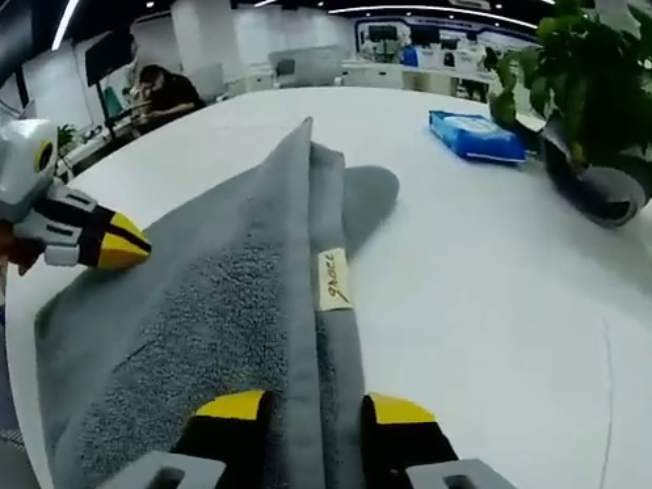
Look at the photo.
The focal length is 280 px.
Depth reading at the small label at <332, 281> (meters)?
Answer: 0.142
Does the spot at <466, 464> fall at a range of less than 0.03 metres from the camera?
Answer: no
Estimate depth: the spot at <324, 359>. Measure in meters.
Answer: 0.112
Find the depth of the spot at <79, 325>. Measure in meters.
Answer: 0.143
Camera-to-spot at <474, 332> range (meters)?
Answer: 0.136
